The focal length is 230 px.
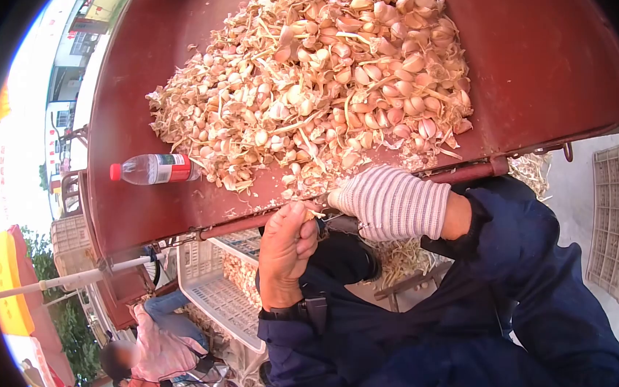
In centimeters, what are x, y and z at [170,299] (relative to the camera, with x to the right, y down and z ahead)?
(-73.8, 53.2, 91.4)

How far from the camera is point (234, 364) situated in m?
1.063

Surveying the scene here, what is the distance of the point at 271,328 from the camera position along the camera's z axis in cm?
25.9

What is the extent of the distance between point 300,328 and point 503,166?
0.345m

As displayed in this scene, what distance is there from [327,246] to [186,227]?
363 millimetres

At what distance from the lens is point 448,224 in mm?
181

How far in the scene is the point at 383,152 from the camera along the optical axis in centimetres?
30.5

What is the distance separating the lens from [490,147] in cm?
22.7

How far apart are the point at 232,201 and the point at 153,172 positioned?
18.5 centimetres

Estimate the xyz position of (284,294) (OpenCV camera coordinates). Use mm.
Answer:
(-35, 134, 280)

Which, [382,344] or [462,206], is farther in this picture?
[382,344]

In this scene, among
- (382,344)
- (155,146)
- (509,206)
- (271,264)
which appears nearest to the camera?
(509,206)

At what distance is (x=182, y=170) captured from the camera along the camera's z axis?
439 millimetres

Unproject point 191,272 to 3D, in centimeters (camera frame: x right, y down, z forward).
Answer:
(-56.2, 35.9, 90.3)

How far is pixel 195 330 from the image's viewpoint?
996 mm

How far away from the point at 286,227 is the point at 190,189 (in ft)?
1.191

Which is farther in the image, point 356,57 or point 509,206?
point 356,57

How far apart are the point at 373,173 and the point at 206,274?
3.422 ft

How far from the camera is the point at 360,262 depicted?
62.1 cm

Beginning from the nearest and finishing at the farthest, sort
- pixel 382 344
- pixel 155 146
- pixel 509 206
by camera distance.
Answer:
pixel 509 206 < pixel 382 344 < pixel 155 146

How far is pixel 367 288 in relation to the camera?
28.77 inches

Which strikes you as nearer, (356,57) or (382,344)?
(356,57)

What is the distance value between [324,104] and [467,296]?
353 mm
